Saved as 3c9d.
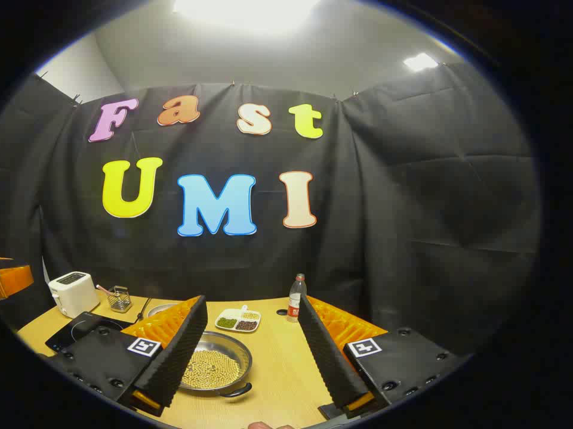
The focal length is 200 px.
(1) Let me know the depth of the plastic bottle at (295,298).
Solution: approx. 631 millimeters
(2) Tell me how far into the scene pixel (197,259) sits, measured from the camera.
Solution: approx. 764 millimeters
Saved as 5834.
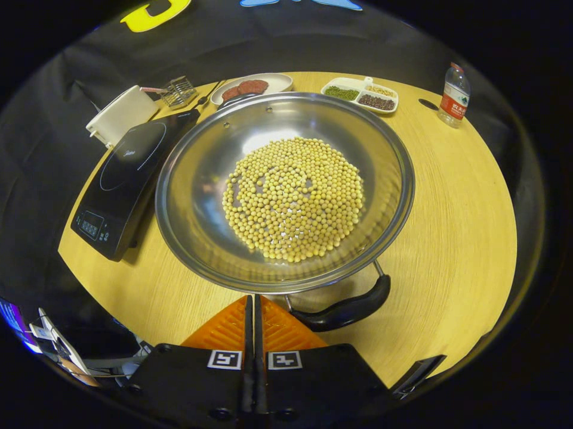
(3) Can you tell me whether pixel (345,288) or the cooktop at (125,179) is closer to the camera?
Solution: pixel (345,288)
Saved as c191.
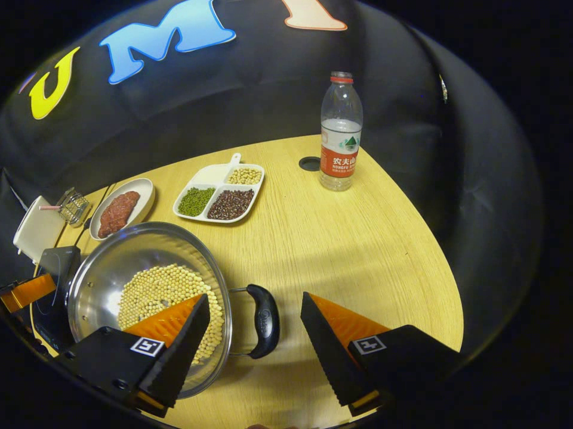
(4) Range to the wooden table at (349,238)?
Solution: approx. 260 millimeters
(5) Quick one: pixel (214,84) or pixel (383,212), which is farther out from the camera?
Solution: pixel (214,84)
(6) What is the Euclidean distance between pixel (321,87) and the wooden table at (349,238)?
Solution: approx. 432 millimeters
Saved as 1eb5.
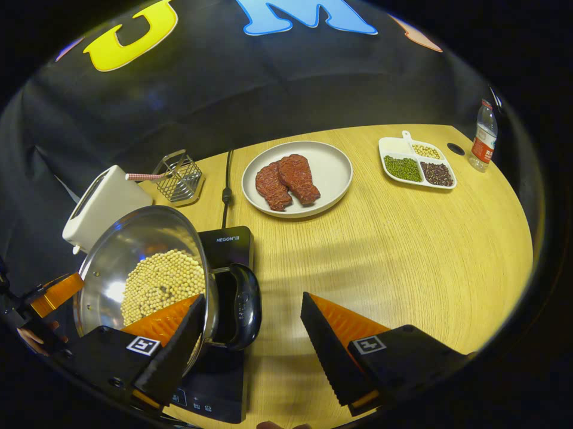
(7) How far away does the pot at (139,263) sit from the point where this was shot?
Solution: approx. 213 millimeters
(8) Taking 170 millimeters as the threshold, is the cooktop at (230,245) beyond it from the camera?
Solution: yes
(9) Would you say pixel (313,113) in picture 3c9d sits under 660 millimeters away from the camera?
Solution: no
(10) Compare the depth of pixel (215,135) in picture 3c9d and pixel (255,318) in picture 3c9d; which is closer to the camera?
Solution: pixel (255,318) in picture 3c9d
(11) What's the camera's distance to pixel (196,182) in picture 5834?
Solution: approx. 221 millimeters
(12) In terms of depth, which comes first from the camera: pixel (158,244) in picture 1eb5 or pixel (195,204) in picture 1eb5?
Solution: pixel (158,244) in picture 1eb5
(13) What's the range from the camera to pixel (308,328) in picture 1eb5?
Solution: approx. 116 millimeters
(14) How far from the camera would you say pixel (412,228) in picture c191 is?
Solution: approx. 261 millimeters
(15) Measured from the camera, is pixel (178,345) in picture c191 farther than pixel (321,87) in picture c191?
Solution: no
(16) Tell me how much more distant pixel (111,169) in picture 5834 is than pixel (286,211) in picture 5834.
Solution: approx. 56 millimeters
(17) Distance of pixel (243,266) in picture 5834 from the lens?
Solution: approx. 180 millimeters
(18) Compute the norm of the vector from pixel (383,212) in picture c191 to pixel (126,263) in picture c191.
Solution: approx. 424 millimeters
